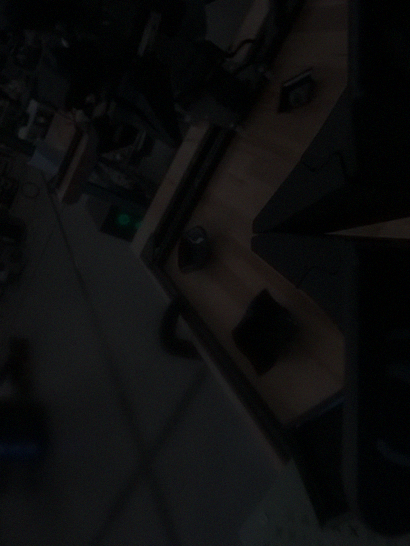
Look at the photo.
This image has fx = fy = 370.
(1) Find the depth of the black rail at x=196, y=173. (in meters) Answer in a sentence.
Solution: Its depth is about 0.75 metres.
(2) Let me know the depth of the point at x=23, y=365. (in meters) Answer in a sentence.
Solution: The camera is 4.45 metres from the point at x=23, y=365.
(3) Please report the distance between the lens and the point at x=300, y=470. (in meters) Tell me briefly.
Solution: Close to 0.24 metres.
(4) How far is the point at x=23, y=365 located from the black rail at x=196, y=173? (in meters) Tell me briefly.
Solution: Approximately 4.48 metres.
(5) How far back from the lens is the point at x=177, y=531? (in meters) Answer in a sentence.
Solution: The point at x=177, y=531 sits about 1.83 metres away.
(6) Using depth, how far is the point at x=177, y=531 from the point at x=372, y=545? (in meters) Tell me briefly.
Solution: Best guess: 1.98 metres.
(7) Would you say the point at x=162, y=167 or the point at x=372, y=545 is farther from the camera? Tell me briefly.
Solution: Probably the point at x=162, y=167.
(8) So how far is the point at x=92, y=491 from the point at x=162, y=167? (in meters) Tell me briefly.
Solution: Straight line: 2.30 metres.
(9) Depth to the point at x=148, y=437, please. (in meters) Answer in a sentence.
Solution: I'd say 2.21 metres.
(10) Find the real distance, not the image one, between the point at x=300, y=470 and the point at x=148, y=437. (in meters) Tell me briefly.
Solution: Close to 2.18 metres.
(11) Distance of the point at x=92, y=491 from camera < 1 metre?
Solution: No.
